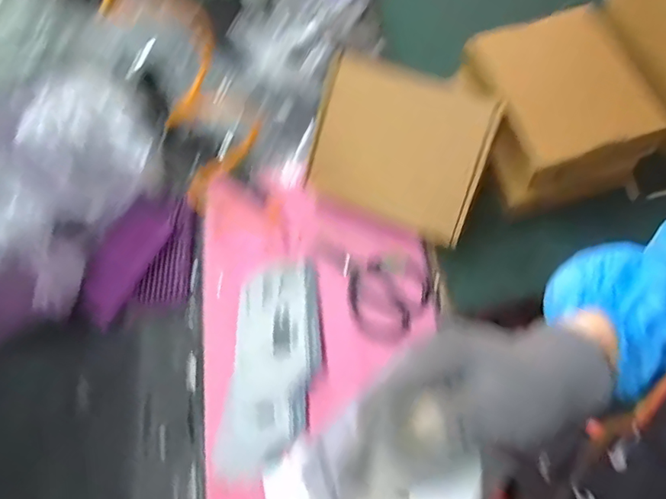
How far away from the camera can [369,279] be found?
67.4 centimetres

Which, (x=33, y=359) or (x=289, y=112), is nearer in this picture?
(x=33, y=359)

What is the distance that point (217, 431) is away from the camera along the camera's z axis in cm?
63.3

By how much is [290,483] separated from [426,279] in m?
0.297

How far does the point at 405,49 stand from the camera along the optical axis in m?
1.433

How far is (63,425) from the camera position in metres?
0.650

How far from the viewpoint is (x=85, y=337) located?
2.230 feet

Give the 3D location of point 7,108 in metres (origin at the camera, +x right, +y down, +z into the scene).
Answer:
(-0.376, -0.165, 0.653)

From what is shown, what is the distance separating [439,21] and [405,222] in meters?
0.880

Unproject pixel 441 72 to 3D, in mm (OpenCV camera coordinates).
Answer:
(303, -492, 1438)

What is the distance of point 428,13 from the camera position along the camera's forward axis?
1.320 metres

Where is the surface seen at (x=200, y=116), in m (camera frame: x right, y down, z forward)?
(-0.180, -0.184, 0.746)

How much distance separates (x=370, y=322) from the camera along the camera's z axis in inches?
25.81

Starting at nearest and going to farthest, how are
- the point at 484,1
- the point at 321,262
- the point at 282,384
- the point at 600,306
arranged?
1. the point at 600,306
2. the point at 282,384
3. the point at 321,262
4. the point at 484,1

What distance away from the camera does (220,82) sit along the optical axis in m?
0.733

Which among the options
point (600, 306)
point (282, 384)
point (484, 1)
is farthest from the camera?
point (484, 1)

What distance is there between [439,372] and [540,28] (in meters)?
0.565

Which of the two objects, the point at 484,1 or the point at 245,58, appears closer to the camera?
the point at 245,58

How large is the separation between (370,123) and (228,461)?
423 mm

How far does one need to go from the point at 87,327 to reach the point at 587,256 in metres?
0.578

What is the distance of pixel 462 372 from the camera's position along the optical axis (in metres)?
0.269

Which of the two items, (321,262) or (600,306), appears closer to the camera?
(600,306)

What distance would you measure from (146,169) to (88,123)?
8.6 cm
